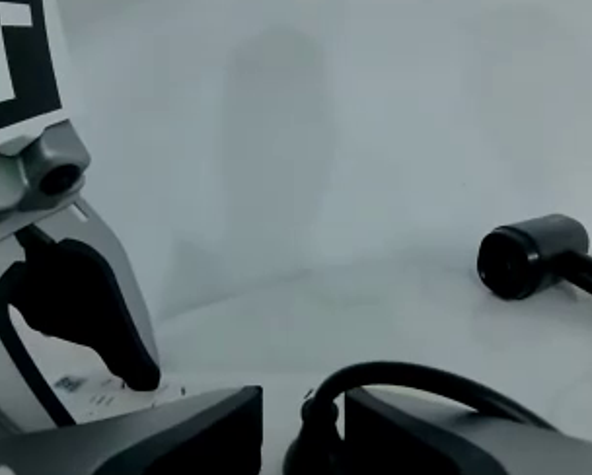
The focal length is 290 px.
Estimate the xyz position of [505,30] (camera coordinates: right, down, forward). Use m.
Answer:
(0.280, -0.281, 0.298)

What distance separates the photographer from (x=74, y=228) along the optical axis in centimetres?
12.3

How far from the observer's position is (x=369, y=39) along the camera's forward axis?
35.9 cm

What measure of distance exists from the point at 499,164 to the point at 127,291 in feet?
1.423

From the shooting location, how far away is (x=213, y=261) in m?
0.513

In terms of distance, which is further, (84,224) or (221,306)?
(221,306)

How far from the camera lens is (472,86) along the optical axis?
0.332 metres

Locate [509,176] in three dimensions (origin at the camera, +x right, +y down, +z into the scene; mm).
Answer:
(287, -84, 342)

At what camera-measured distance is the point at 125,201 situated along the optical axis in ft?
1.847

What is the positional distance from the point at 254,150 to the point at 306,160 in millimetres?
87

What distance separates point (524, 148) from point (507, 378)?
324 millimetres

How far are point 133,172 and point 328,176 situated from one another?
392 millimetres

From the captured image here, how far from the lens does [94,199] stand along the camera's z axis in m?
0.598

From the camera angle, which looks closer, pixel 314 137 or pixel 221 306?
pixel 221 306

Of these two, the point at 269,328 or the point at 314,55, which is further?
the point at 314,55

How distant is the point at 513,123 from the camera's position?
1.069 ft

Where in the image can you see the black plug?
(314, 450)

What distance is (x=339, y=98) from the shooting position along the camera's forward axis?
39.0cm
